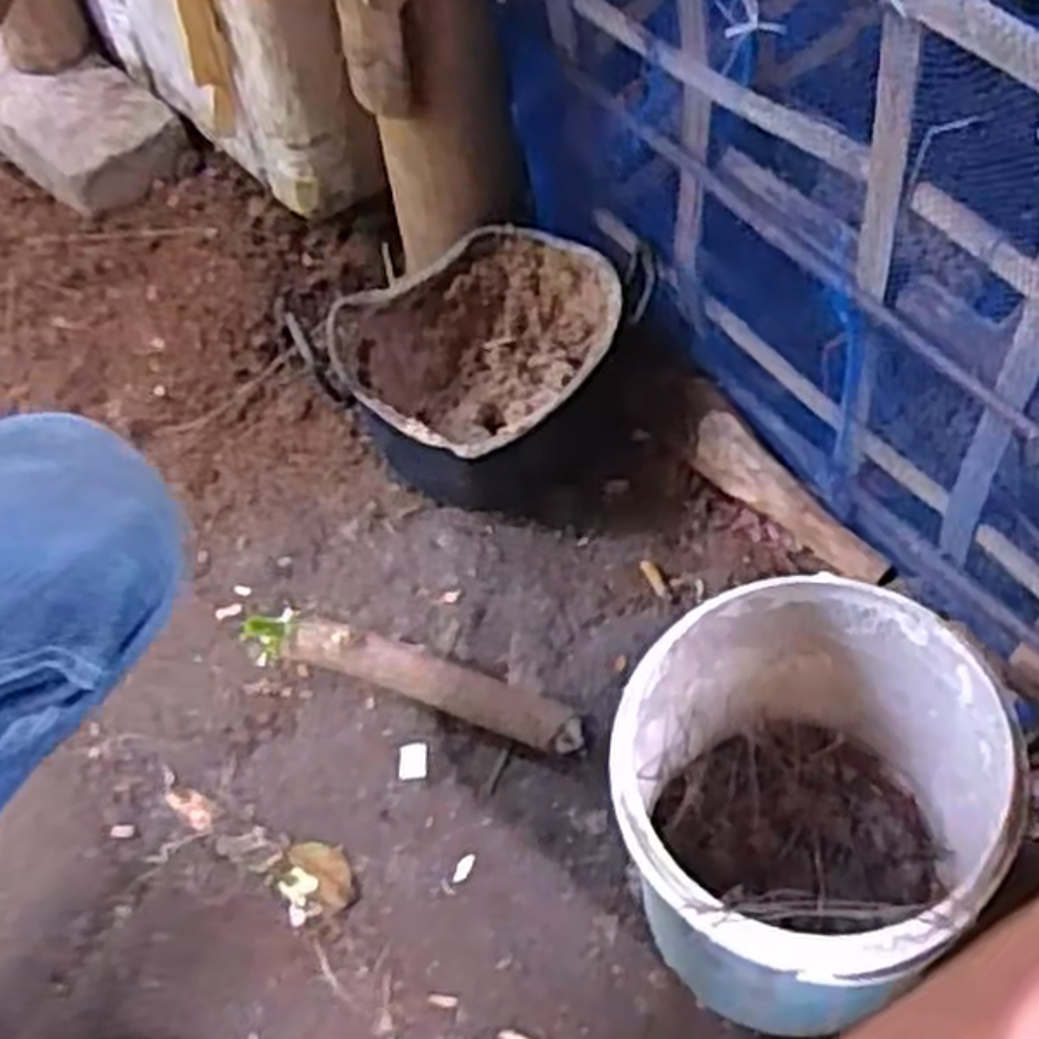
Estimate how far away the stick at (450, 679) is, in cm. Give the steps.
Edges: (284, 629), (584, 740)
Actual size ≈ 19.7 cm
Apparent size = √((584 - 284)² + (740 - 629)²) = 320 px
Focal length ≈ 1200 px
Depth = focal length · actual size / apparent size = 1200 · 19.7 / 320 = 73.9 cm
